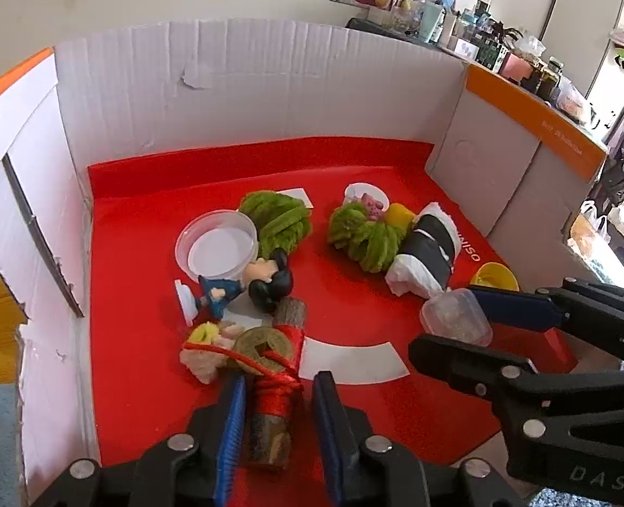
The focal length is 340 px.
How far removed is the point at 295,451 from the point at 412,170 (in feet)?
0.771

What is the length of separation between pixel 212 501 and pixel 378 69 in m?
0.241

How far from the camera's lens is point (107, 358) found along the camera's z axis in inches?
4.62

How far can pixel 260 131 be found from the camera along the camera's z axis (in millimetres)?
203

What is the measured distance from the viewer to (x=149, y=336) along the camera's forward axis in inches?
5.10

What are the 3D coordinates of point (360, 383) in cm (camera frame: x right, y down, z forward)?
(2.2, 5.5, 13.3)

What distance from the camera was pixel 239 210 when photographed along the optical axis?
0.565ft

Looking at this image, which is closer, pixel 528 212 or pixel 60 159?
pixel 60 159

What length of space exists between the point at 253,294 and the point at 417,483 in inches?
3.97

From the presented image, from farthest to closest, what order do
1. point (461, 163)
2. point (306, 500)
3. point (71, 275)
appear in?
point (461, 163) → point (71, 275) → point (306, 500)

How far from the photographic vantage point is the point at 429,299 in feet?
0.546

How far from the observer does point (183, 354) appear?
115mm

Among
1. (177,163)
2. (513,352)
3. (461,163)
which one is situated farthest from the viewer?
(461,163)

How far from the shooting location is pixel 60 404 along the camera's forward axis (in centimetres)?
8.2

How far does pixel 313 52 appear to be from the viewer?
180mm

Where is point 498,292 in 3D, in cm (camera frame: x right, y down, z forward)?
(9.8, 1.7, 15.4)

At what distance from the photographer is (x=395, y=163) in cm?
26.2

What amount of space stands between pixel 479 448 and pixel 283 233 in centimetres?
13.9

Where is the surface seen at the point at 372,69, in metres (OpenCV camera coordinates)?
(0.043, -0.125, 0.199)

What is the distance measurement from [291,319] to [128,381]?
73 millimetres

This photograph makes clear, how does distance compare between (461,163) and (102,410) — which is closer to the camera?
(102,410)

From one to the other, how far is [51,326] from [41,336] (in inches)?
0.51

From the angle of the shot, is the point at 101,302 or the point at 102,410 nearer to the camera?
the point at 102,410
